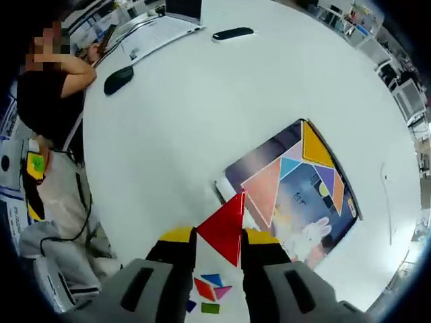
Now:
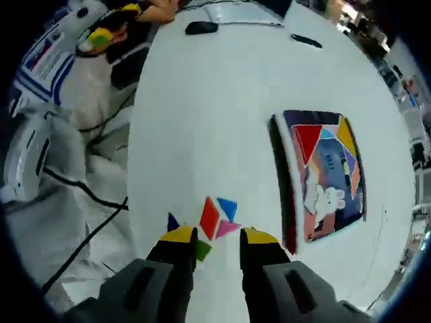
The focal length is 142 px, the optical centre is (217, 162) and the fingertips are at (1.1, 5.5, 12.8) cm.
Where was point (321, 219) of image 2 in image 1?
[305, 258]
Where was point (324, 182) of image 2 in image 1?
[299, 224]
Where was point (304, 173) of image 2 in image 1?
[270, 232]
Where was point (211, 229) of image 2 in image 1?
[210, 296]
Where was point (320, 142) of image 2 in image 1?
[282, 182]
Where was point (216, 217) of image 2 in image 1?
[209, 287]
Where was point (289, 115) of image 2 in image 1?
[234, 170]
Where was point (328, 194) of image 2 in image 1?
[307, 233]
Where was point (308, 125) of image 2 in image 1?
[259, 172]
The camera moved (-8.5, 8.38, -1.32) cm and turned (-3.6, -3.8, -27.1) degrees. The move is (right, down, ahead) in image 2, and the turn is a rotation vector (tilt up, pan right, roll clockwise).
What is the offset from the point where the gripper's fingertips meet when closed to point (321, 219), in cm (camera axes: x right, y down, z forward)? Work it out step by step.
Same point in image 1: (305, 258)
Lens distortion: too large to triangulate
Depth: about 14.9 cm
Right of the camera: about 14.6 cm
Down from the camera: about 8.1 cm
Offset = (right, down, depth) - fingertips = (14.6, 8.1, 14.9) - (1.1, 5.5, 12.8) = (13.5, 2.6, 2.1) cm
Would the fingertips close on that exact spot? no
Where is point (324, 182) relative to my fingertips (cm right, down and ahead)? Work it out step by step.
Same point in image 1: (299, 224)
Lens distortion: too large to triangulate
Depth: about 16.0 cm
Right of the camera: about 15.3 cm
Down from the camera: about 2.8 cm
Offset = (right, down, depth) - fingertips = (15.3, 2.8, 16.0) - (1.1, 5.5, 12.8) = (14.2, -2.7, 3.2) cm
Would the fingertips close on that exact spot? no
